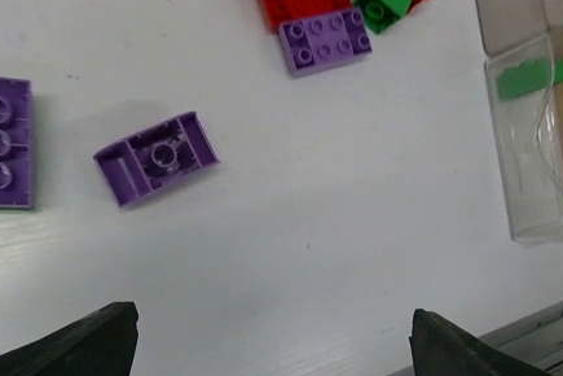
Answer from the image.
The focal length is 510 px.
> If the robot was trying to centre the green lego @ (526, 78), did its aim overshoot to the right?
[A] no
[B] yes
A
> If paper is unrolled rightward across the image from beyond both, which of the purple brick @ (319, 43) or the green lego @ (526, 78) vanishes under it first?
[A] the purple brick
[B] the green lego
A
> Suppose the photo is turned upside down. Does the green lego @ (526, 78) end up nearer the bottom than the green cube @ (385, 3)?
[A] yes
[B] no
B
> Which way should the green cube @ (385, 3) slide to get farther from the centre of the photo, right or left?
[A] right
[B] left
A
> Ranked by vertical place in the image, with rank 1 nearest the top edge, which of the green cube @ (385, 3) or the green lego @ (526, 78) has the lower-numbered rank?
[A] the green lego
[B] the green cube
B
